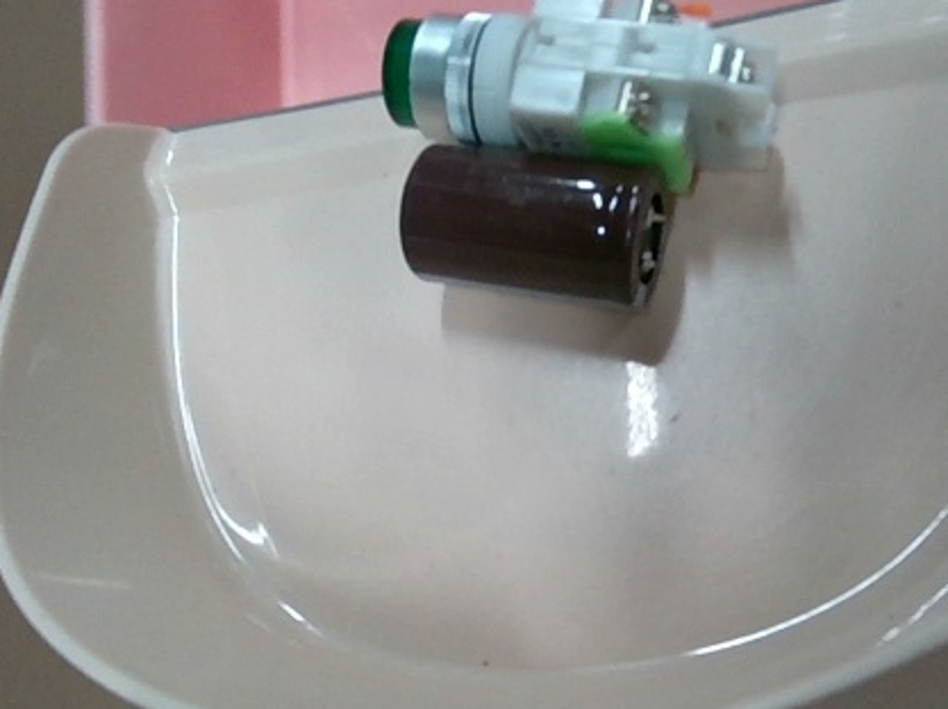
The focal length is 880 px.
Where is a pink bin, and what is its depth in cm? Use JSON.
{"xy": [187, 7], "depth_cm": 30.9}
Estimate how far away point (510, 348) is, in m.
0.17
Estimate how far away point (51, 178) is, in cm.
18.2
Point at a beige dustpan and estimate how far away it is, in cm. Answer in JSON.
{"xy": [569, 510], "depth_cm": 16.8}
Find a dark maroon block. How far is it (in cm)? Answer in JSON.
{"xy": [526, 232], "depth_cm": 15.4}
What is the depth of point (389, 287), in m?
0.18
